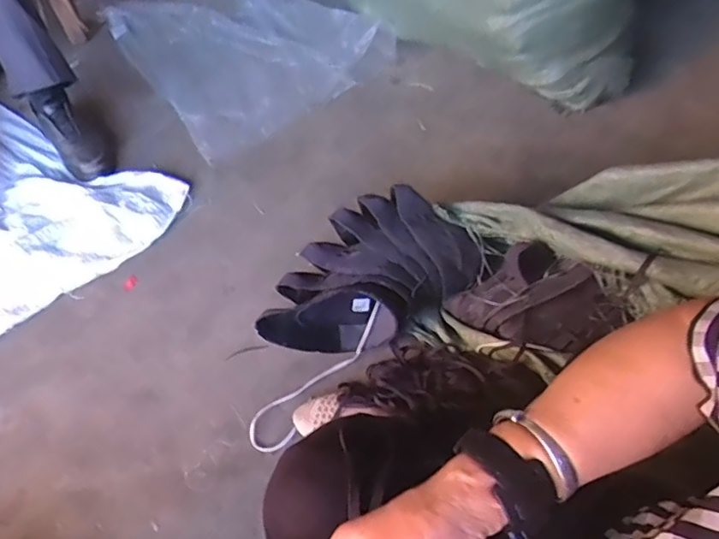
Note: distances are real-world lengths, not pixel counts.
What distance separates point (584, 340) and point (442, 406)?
23.8cm

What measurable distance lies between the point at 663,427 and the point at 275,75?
4.451ft

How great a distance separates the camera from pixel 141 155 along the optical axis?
1281 millimetres

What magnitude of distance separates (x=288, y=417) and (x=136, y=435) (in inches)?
9.68

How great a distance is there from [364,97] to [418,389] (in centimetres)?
79.4

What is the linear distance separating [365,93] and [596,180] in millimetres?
647

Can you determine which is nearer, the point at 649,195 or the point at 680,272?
the point at 680,272

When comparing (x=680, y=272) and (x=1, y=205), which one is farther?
(x=1, y=205)

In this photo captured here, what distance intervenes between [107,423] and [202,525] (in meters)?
0.235

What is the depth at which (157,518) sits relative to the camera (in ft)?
2.727

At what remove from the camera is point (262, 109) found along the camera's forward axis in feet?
4.528

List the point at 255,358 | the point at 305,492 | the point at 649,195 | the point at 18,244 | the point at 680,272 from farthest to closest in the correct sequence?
the point at 18,244
the point at 255,358
the point at 649,195
the point at 680,272
the point at 305,492

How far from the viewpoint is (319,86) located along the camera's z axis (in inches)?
56.87

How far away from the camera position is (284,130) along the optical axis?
1.314 meters

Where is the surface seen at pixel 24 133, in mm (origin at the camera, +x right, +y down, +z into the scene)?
(-819, -332, 1350)

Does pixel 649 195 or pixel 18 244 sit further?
pixel 18 244

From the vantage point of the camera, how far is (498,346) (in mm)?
846

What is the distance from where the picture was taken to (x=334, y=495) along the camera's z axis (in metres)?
0.419

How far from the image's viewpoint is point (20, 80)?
48.50 inches

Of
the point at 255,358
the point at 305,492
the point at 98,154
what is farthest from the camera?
the point at 98,154

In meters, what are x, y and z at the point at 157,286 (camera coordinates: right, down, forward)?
(-0.410, 0.034, 1.118)

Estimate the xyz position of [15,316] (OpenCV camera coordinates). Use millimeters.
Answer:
(-651, 90, 1046)

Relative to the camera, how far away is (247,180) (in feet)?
3.963
